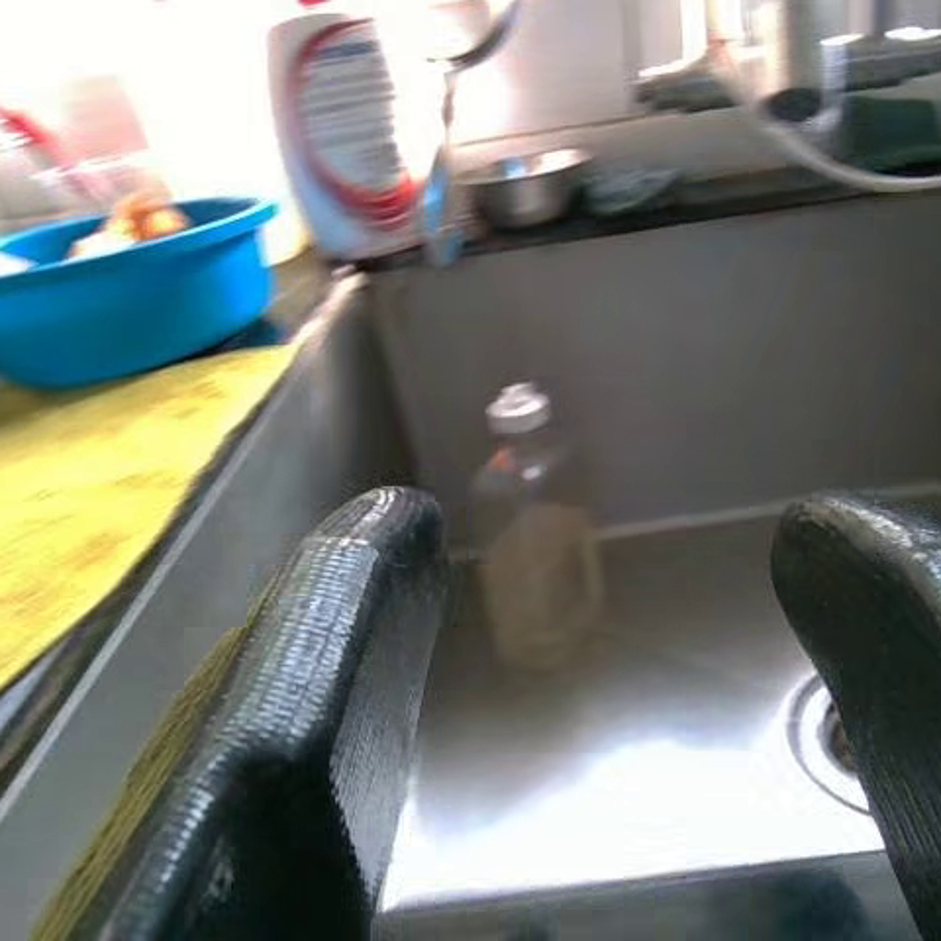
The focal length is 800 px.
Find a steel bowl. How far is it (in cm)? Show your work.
Position in the image: (518, 191)
Edges: (474, 199), (584, 182)
Apparent size = sqrt((584 - 474)**2 + (199 - 182)**2) = 111 px
Real size ~ 6.8 cm
Distance = focal length * real size / apparent size = 800 * 6.8 / 111 = 49.0 cm
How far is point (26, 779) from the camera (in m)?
0.158
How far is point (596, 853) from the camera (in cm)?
37.8
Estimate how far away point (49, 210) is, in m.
0.497
